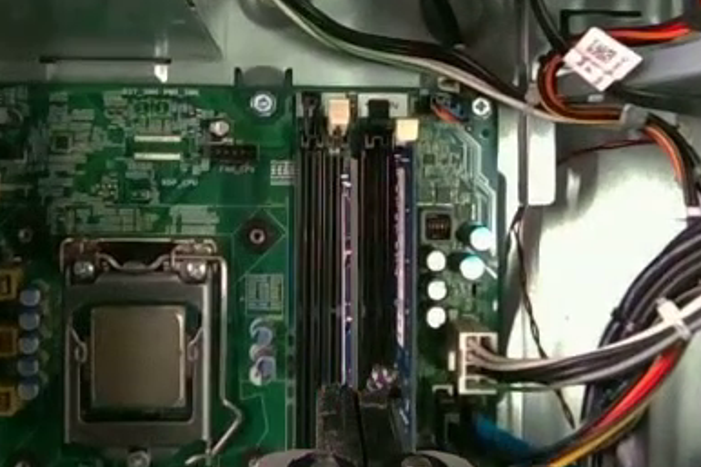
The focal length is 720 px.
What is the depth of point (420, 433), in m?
0.231
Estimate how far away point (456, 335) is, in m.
0.220
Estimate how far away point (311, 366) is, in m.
0.232
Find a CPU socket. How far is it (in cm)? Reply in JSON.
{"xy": [142, 351], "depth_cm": 22.8}
